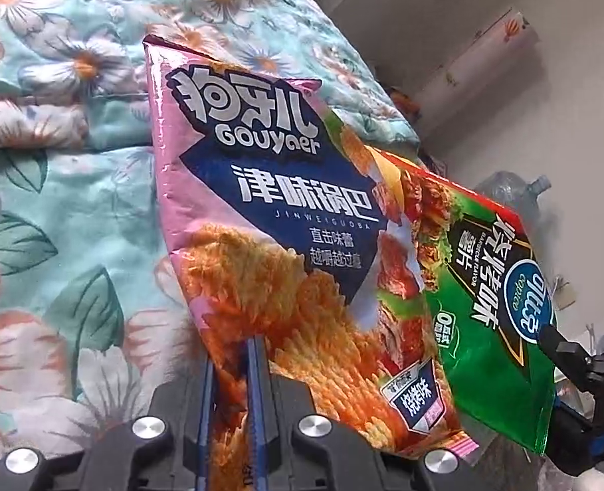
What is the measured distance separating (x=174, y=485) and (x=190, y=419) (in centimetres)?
1.8

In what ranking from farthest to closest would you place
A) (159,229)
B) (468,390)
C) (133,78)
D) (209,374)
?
1. (468,390)
2. (133,78)
3. (159,229)
4. (209,374)

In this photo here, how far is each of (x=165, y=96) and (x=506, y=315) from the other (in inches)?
9.03

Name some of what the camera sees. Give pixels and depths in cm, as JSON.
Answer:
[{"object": "green bag", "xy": [489, 306], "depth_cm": 23.4}, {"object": "pink bag", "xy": [264, 225], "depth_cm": 15.0}]

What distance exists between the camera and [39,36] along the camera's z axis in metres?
0.143

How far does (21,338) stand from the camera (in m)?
0.098

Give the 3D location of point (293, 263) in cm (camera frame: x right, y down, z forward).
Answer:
(-0.3, 0.7, 15.0)

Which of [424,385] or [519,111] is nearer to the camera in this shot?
[424,385]

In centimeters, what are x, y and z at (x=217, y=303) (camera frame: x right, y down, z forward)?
(-2.5, 1.8, 12.0)

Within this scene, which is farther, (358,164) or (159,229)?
(358,164)

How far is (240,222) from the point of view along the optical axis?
0.470 feet

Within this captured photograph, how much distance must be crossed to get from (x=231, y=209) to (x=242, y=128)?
44mm

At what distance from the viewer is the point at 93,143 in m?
0.148

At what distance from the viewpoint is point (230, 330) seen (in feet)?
0.393

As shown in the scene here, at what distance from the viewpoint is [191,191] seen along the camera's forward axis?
0.457ft

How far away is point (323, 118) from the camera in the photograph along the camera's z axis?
0.701 ft

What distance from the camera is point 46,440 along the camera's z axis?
89mm

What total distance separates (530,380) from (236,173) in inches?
8.45
